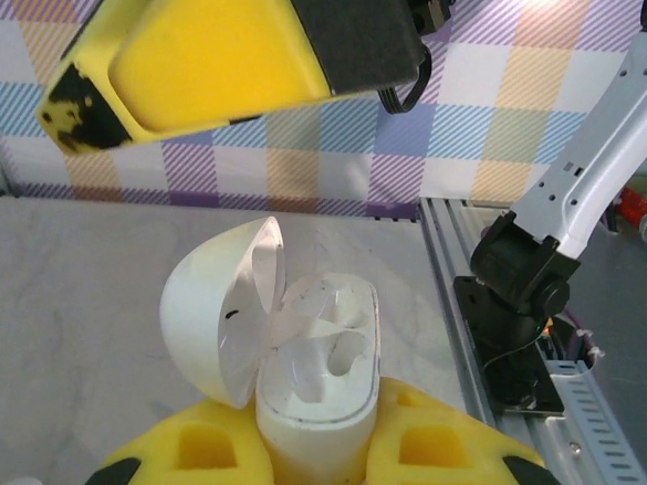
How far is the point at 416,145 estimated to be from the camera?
70.4 centimetres

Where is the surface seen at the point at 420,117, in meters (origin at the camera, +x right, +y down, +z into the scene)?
(0.151, -0.194, 0.679)

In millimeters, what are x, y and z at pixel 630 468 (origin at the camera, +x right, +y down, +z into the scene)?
(276, 203, 388)

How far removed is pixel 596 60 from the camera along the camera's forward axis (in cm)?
62.6

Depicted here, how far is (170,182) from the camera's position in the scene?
0.758 m

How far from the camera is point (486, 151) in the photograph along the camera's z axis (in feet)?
2.323

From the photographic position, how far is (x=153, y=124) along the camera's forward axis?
8.5 cm

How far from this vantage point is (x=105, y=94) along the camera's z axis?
0.127 metres

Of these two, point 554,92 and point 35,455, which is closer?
point 35,455

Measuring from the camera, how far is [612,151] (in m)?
0.363

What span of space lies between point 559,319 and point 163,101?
56.2 centimetres

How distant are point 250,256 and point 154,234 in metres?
0.602

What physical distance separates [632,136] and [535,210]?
3.65 inches

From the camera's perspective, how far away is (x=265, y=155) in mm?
722

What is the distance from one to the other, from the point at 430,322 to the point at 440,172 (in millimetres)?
308

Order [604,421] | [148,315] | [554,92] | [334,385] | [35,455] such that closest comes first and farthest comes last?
[334,385] < [35,455] < [604,421] < [148,315] < [554,92]

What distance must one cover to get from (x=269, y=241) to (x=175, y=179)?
0.716 metres

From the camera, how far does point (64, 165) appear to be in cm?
74.2

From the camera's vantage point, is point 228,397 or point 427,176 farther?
point 427,176

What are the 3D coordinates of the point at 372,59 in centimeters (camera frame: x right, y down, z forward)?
(1.1, -4.0, 9.4)

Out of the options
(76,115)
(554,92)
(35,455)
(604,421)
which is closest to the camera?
(76,115)

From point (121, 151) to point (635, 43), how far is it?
0.702m

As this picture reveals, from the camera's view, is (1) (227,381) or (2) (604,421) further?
(2) (604,421)
